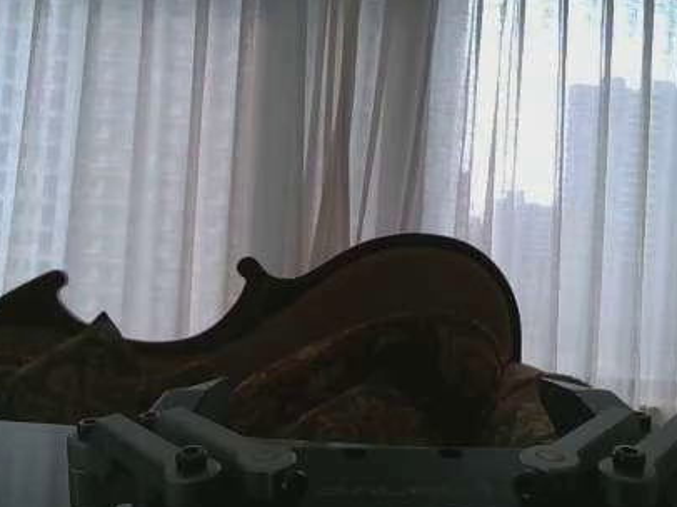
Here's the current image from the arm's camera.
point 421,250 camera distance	1.86 m.
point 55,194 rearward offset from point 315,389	0.83 m.
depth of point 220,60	2.44 m.
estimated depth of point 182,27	2.44 m.
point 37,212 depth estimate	2.41 m.
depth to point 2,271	2.41 m.
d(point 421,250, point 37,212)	1.46 m.
